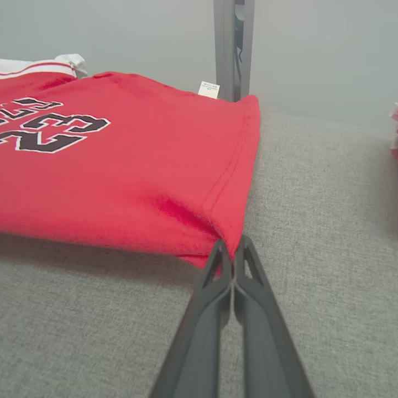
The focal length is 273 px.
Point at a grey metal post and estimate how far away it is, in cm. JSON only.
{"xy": [228, 49], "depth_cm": 50.8}
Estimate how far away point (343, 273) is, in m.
0.152
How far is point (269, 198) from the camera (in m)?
0.192
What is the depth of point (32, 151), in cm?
20.5
